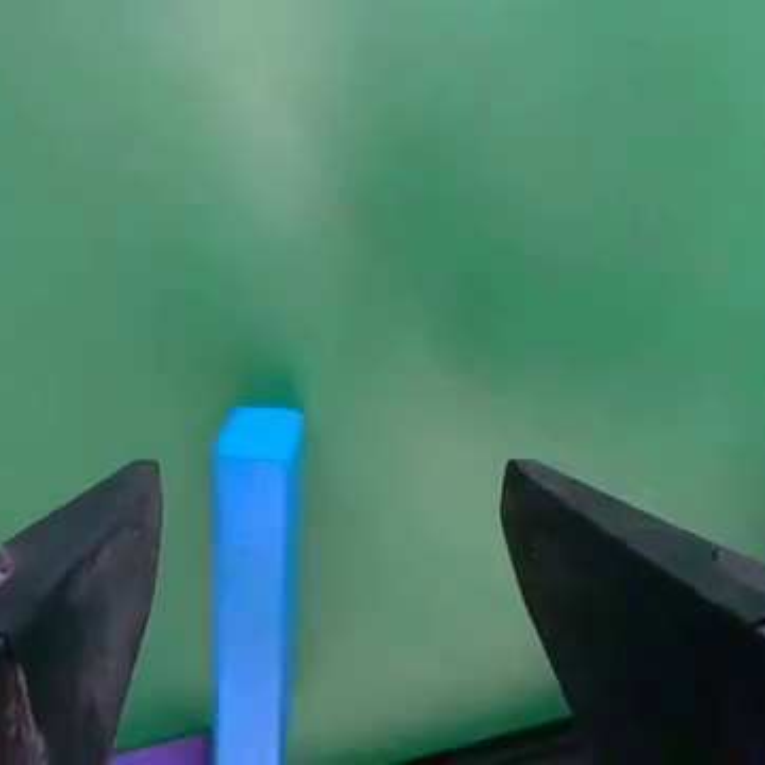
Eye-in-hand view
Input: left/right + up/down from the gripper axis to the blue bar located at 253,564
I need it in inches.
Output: It's 0.7 inches to the left and 1.0 inches down.
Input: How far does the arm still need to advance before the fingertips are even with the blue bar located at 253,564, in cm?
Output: It's 1.7 centimetres.
